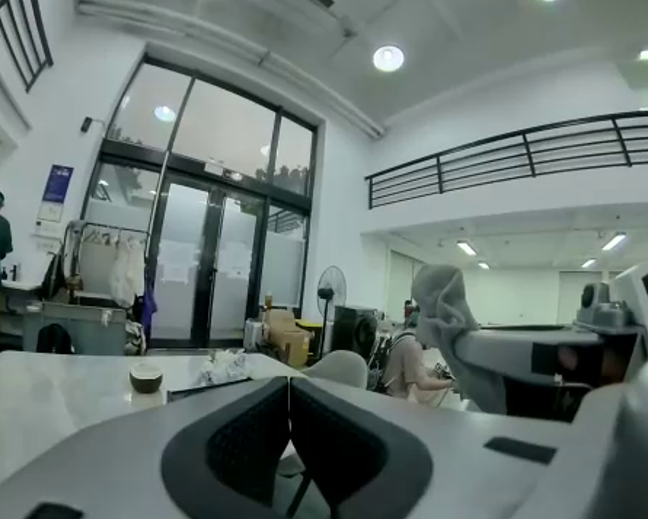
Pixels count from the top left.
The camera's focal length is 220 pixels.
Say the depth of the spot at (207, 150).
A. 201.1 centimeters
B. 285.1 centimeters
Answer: B
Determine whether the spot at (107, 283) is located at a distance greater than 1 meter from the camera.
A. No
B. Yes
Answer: B
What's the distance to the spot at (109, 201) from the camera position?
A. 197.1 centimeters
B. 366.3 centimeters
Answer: A
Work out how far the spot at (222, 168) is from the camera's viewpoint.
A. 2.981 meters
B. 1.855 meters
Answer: A
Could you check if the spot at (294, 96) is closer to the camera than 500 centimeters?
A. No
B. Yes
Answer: B
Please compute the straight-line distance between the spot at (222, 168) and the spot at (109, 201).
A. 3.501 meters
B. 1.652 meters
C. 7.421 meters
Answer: B
